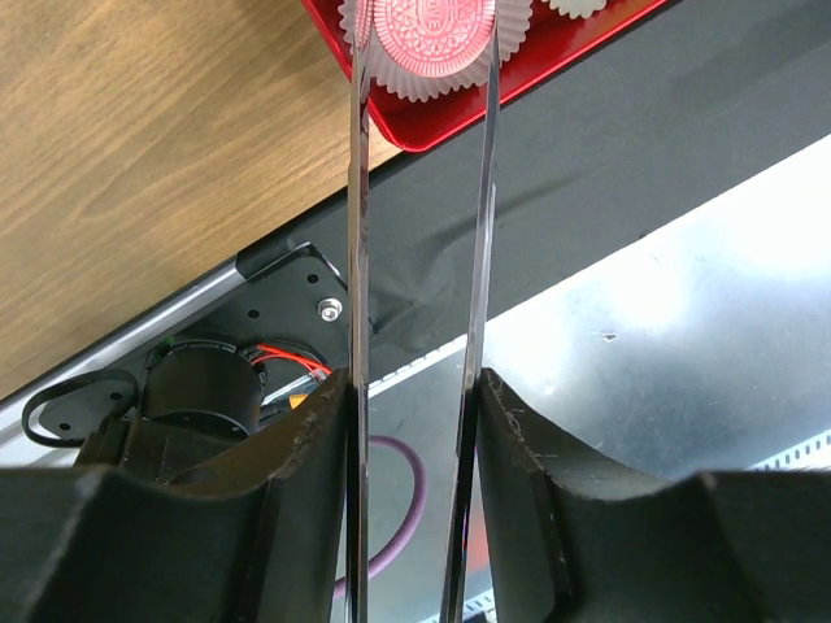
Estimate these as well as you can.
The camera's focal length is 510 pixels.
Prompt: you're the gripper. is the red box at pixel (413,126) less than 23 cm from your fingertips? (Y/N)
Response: Y

